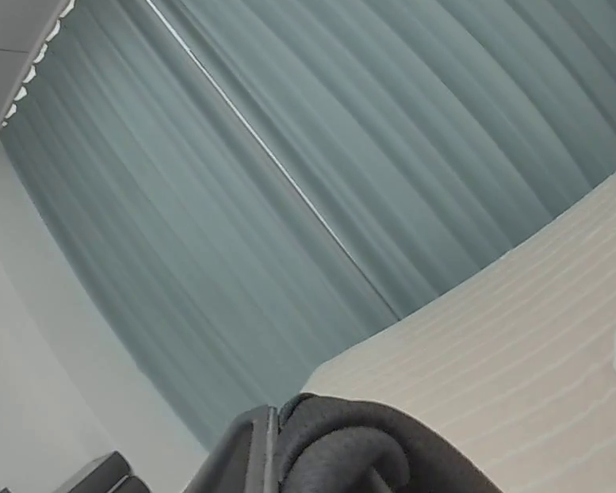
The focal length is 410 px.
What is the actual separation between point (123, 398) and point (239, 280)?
3.668 feet

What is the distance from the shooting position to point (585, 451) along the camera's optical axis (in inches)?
17.97

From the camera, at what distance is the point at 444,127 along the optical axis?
1.572m

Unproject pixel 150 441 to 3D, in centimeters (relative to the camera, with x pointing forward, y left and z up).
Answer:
(230.4, 94.0, -121.4)

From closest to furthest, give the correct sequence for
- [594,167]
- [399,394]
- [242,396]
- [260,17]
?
[399,394] < [594,167] < [260,17] < [242,396]

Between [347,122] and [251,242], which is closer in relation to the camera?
[347,122]

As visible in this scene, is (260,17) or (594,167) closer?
(594,167)

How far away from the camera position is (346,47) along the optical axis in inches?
63.24

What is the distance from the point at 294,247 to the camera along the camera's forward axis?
1.926 m

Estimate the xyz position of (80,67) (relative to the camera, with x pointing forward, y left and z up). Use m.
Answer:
(2.101, 1.365, 1.057)

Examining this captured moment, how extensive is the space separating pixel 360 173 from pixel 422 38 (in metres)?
0.618

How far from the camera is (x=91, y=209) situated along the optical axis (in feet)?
7.624

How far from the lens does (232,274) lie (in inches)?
82.04

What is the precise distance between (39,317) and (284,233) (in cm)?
160.5

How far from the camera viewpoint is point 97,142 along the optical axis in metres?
2.179

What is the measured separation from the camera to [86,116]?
85.38 inches

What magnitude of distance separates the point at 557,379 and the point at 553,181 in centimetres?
113.0

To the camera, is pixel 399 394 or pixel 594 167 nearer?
pixel 399 394

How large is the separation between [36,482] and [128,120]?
7.010 feet

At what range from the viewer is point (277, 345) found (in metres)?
2.102

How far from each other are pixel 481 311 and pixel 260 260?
1.164 metres

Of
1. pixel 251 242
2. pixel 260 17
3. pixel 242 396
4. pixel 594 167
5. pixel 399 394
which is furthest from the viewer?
pixel 242 396

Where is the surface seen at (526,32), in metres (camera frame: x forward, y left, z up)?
(1.368, -0.864, 0.806)
